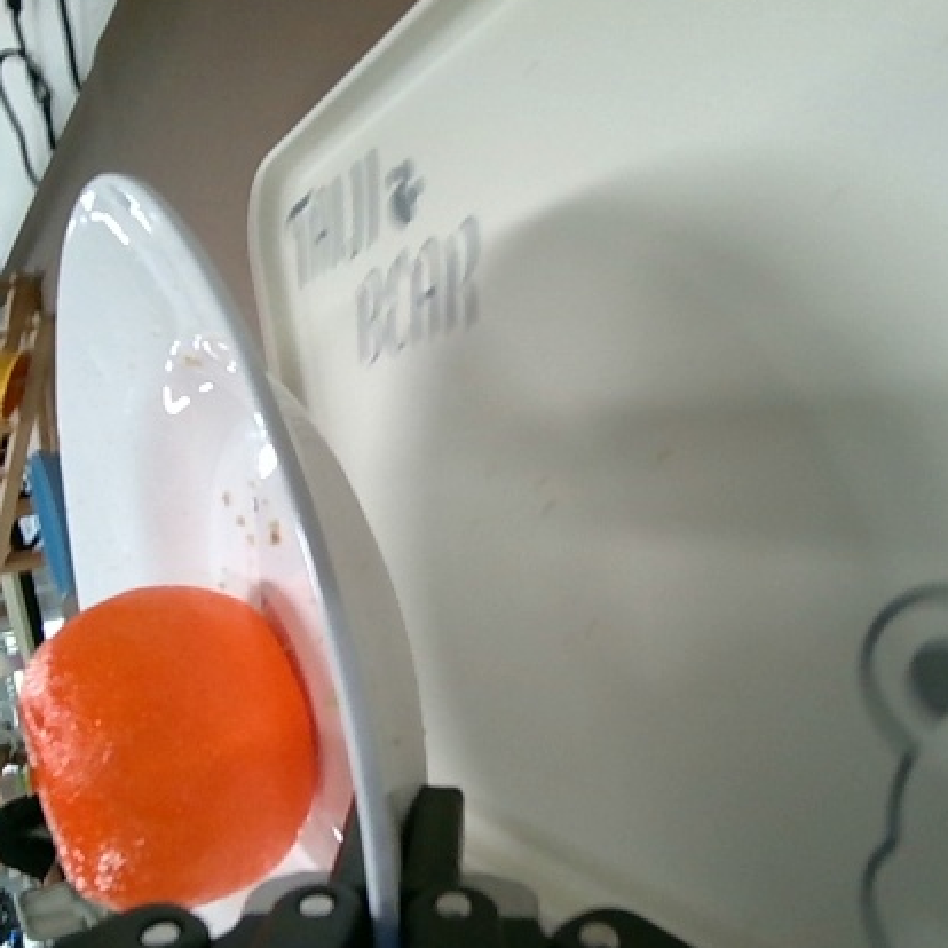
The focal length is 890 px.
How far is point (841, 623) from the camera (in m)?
0.17
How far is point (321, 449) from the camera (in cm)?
14.4
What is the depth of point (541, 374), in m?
0.23
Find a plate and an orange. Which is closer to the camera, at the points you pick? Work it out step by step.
Plate: pixel (202, 482), depth: about 23.0 cm
Orange: pixel (168, 715), depth: about 17.6 cm
Compare the depths: 17.6 < 23.0
Closer to the camera: orange
